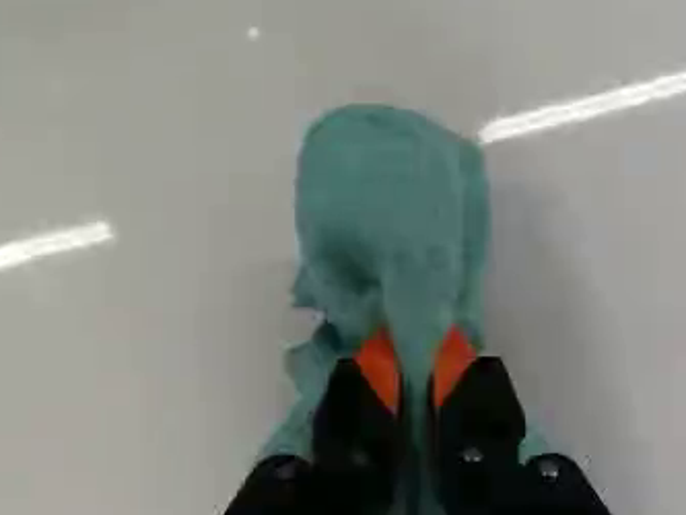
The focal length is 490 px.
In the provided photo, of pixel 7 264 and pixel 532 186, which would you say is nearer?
pixel 532 186

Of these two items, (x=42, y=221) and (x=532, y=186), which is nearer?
(x=532, y=186)

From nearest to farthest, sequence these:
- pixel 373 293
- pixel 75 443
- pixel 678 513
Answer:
pixel 373 293 → pixel 678 513 → pixel 75 443

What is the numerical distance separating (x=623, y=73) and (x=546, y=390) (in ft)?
0.611

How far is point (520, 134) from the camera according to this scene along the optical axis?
0.870 ft

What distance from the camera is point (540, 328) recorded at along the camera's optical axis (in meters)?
0.239

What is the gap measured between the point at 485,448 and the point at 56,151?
293 mm

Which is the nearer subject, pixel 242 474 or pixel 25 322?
pixel 242 474

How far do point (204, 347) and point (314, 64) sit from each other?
0.170 meters

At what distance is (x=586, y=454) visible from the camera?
0.221m

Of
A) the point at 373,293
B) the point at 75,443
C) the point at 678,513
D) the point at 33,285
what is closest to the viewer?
the point at 373,293

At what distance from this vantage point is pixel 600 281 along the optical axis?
24.1cm

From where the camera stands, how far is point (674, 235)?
24.1 cm

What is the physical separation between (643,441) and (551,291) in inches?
3.32

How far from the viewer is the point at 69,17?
1.063ft

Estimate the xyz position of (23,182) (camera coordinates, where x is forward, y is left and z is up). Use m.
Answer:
(0.302, 0.176, 0.042)

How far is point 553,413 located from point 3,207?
0.315m

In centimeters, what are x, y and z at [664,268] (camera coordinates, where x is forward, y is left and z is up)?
(23.8, -16.9, -0.6)

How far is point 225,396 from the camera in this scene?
0.829 feet

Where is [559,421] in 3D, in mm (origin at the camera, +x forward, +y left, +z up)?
(227, -105, -80)

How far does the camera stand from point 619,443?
22.0 cm

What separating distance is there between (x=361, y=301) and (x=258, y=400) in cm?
11.6

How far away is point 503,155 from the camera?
0.264 meters
